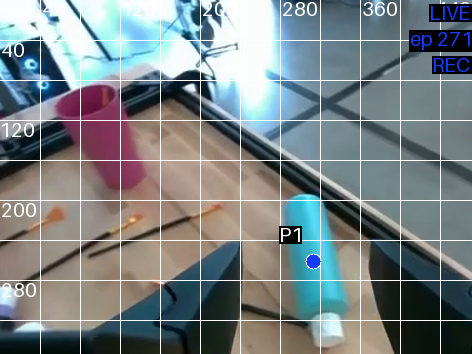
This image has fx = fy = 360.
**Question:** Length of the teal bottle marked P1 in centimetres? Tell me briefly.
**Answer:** At its longest, the teal bottle marked P1 measures roughly 16.4 cm.

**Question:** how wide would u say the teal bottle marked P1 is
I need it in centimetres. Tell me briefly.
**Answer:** The estimated width of the teal bottle marked P1 is 5.1 cm.

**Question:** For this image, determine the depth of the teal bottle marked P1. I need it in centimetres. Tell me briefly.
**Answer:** The camera sees the teal bottle marked P1 at a depth of 35.3 cm.

